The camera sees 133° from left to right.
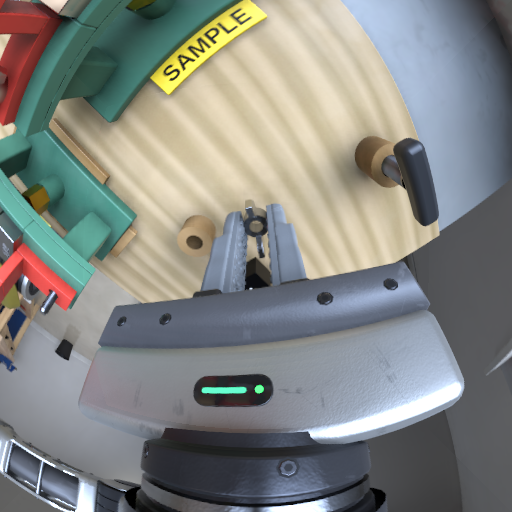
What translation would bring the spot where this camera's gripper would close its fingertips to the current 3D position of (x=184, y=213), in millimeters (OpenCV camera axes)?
(-63, -12, 33)

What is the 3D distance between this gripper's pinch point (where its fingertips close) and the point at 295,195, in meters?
0.046

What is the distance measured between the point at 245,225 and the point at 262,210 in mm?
15

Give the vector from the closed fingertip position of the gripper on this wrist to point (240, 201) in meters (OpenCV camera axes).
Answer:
(-0.013, -0.020, 0.027)

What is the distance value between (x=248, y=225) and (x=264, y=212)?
0.046ft

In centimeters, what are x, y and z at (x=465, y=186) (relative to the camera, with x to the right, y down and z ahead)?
(24.1, -8.0, 16.3)

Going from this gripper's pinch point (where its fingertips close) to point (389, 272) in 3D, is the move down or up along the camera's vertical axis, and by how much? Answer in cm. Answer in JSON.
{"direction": "down", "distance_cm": 3.0}

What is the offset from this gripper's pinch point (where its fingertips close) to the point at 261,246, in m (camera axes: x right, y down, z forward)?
(0.003, 0.019, -0.007)

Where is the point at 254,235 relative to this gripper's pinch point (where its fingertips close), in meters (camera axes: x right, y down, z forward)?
(-0.001, 0.011, -0.004)

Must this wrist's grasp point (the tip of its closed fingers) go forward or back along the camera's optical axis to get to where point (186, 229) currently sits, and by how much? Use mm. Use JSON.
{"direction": "forward", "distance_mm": 20}

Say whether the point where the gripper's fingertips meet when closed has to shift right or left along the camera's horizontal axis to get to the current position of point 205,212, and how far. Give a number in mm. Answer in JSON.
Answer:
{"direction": "left", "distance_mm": 44}

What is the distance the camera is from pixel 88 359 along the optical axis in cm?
276.7

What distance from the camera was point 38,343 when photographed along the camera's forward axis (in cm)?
210.1

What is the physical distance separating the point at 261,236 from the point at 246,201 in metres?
0.029

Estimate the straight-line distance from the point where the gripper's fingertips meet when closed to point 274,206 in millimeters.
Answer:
19

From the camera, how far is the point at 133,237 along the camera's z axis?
19.2 centimetres

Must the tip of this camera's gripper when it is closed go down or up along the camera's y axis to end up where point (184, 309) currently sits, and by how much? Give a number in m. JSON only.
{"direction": "down", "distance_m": 0.042}

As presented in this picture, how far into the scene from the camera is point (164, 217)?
0.186 m

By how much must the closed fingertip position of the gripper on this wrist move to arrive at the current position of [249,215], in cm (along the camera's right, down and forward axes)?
(-0.4, 0.1, -2.3)

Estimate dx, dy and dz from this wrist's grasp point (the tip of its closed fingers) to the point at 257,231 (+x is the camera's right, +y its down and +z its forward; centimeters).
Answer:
(0.1, 0.8, -0.5)
